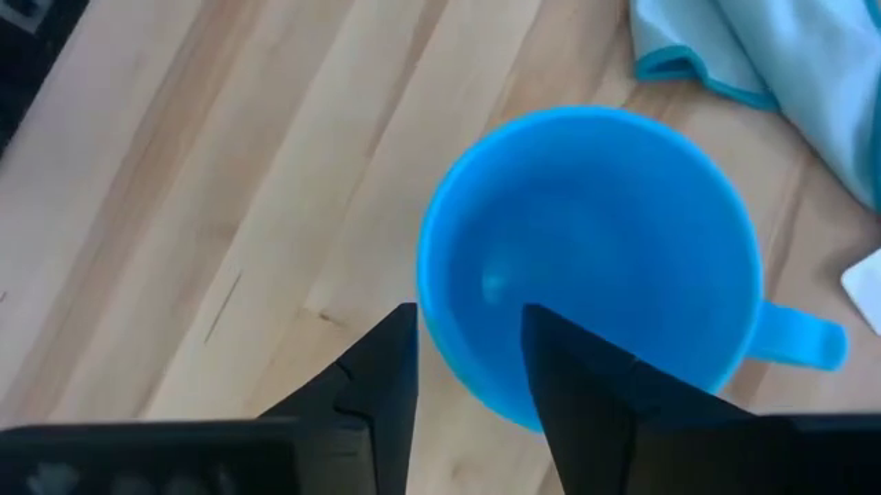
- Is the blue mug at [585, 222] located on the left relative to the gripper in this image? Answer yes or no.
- No
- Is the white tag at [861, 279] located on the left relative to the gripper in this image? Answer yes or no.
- No
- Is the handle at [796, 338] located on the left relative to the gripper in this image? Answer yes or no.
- No
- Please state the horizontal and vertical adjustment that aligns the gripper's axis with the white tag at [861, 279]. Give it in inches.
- Right: 6.6 inches; down: 0.9 inches
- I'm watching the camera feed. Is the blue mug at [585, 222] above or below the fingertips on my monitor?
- Above
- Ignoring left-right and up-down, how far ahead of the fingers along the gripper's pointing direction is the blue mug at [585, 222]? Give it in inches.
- Approximately 2.3 inches
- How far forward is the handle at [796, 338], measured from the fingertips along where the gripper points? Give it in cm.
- Approximately 0.5 centimeters
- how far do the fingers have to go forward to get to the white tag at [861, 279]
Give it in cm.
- Approximately 7.5 centimeters
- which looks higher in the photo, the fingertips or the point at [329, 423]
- The fingertips
